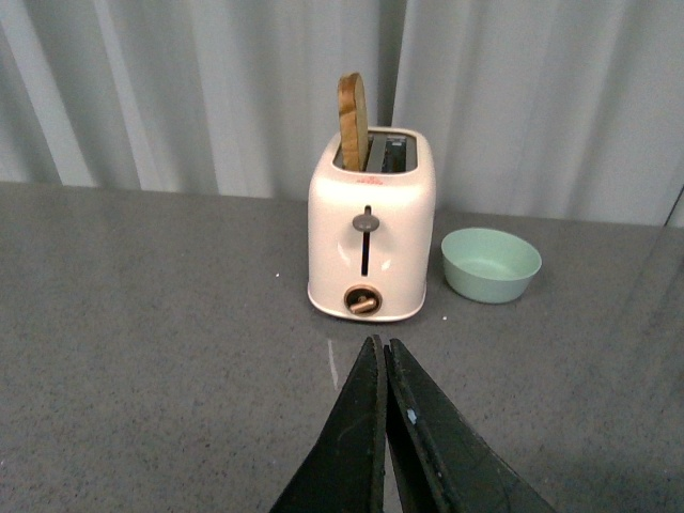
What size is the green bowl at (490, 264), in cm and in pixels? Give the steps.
True size ≈ 11.3 cm
Edge pixels: (444, 265), (540, 265)
Apparent size = 540 - 444 = 96 px
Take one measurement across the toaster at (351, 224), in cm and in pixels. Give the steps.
True size ≈ 12.0 cm
Edge pixels: (308, 224), (432, 224)
Apparent size = 432 - 308 = 124 px
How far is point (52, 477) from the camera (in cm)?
31.6
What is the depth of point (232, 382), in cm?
39.6
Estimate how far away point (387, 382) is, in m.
0.081
